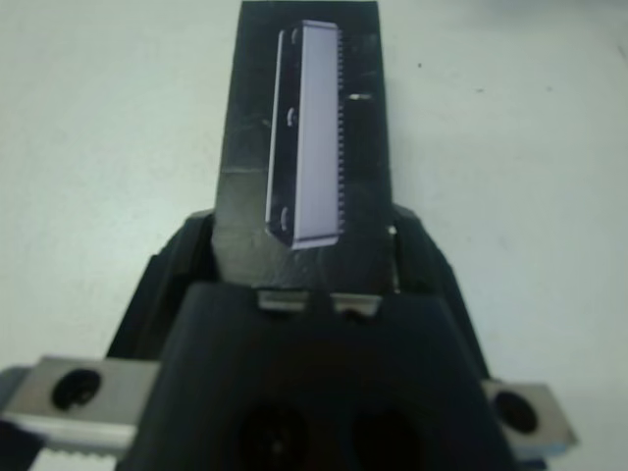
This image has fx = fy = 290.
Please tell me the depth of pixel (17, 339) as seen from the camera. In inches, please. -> 3.8 inches
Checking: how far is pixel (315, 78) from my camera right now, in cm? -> 9.9 centimetres
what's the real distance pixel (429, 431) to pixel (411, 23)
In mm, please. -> 172 millimetres
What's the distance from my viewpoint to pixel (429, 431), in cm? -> 3.9 centimetres
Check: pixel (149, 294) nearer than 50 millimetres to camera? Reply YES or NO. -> NO
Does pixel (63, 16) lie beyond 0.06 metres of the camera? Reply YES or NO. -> YES
